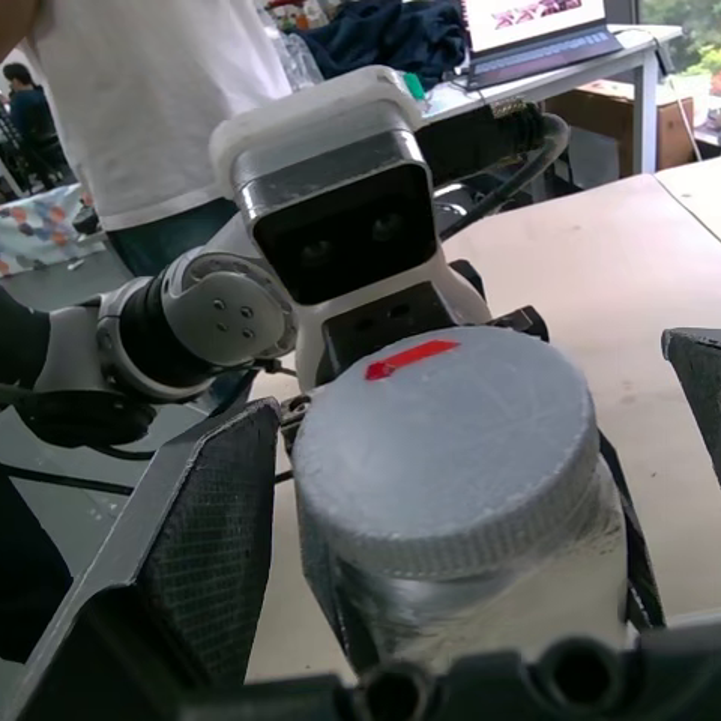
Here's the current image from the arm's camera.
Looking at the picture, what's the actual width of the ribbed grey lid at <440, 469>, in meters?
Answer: It measures about 0.043 m.
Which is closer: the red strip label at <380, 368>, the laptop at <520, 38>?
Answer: Looks like the red strip label.
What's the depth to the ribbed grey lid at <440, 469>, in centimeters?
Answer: Depth: 8.0 cm.
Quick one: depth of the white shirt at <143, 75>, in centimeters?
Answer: The depth is 89.5 cm.
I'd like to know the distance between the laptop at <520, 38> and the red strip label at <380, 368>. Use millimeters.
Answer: Best guess: 1418 mm.
